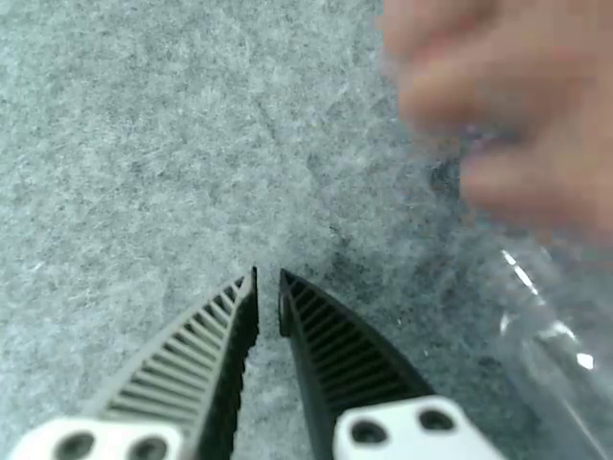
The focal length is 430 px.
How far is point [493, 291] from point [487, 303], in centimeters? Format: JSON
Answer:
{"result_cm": 0.5}
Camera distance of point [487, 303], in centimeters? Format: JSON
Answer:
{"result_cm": 14.9}
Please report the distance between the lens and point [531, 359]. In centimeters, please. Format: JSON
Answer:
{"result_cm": 14.2}
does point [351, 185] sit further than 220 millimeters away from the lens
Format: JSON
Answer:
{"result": false}
